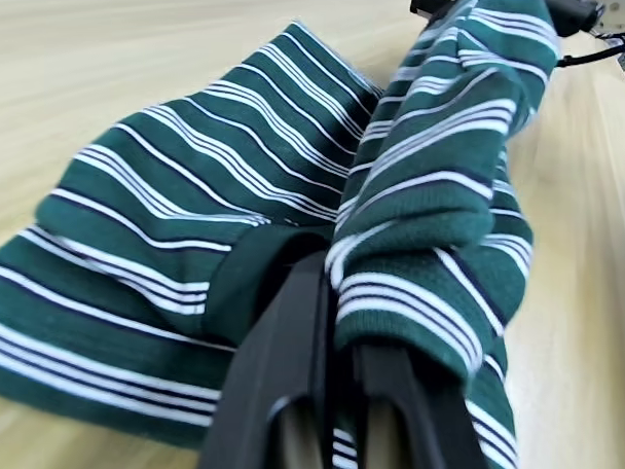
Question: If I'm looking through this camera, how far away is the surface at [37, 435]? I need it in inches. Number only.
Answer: 3.5

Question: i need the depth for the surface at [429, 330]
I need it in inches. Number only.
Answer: 2.2

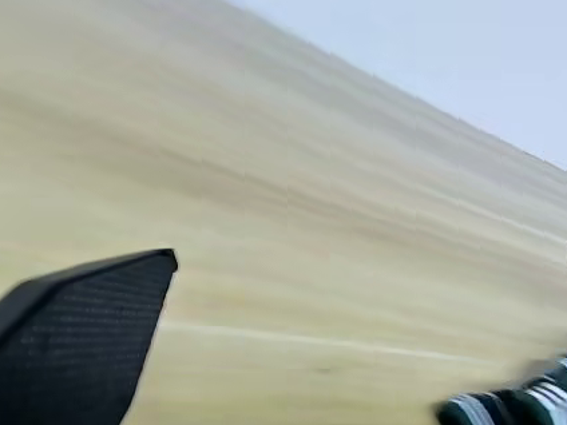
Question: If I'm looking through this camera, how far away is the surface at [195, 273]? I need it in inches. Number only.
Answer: 7.4

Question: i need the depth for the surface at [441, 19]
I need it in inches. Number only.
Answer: 20.9

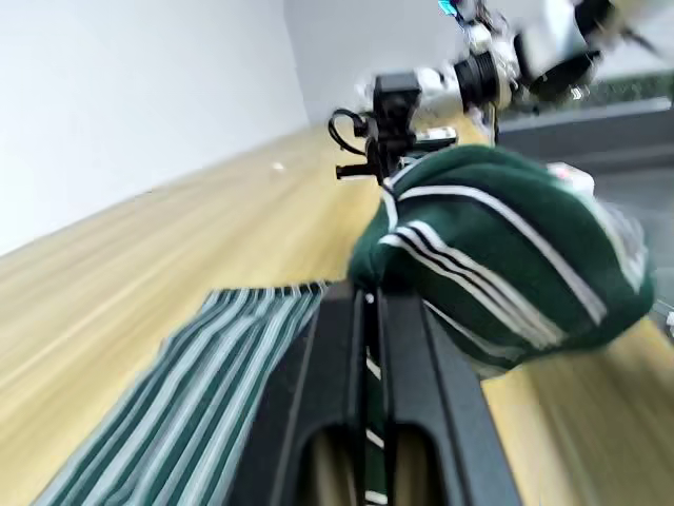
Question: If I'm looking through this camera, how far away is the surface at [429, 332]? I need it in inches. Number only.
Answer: 2.7

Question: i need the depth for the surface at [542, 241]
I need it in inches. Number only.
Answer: 3.5

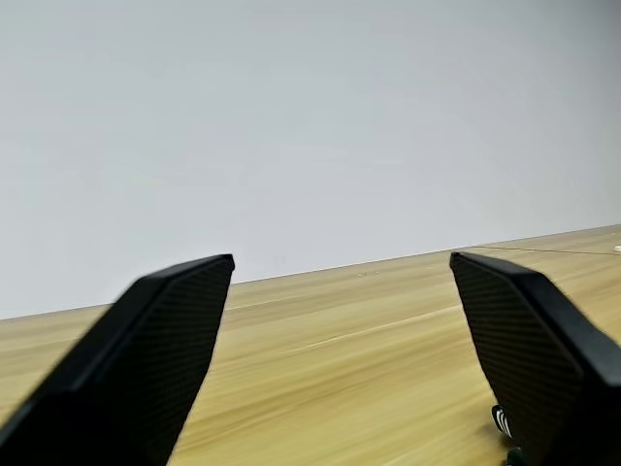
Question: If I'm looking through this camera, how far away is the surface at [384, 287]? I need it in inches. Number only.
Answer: 21.8

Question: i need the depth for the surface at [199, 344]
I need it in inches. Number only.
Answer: 3.1

